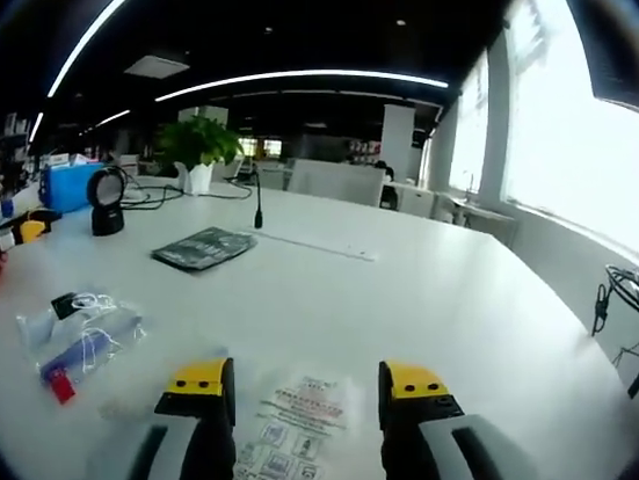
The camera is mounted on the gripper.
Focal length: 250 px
Camera distance of the tabletop at <396, 295>?
A) 0.069 meters
B) 0.315 meters
C) 0.672 meters
D) 0.147 meters
Answer: B
Verify: the spot at <202, 204> has smaller depth from the camera than the spot at <377, 278>.
A) Yes
B) No
Answer: B
Is the spot at <338, 218> out past 1 meter from the camera?
A) Yes
B) No
Answer: B
How far off is the tabletop at <396, 295> from the spot at <525, 222>?
A) 1.457 meters
B) 0.733 meters
C) 2.894 meters
D) 0.369 meters
Answer: A
Let me know the depth of the spot at <525, 222>.
A) 0.788 meters
B) 0.548 meters
C) 1.632 meters
D) 1.134 meters
Answer: D
What's the distance from my viewpoint to the spot at <260, 332>?
A) 0.078 meters
B) 0.361 meters
C) 0.217 meters
D) 0.130 meters
Answer: C
Is the spot at <159, 72> nearer the camera than the spot at <347, 268>, or is it the reverse?
A) the spot at <159, 72>
B) the spot at <347, 268>
Answer: B
How far is the spot at <159, 72> from the spot at <260, 332>?
A) 1.320 meters
B) 2.512 meters
C) 4.779 meters
Answer: C
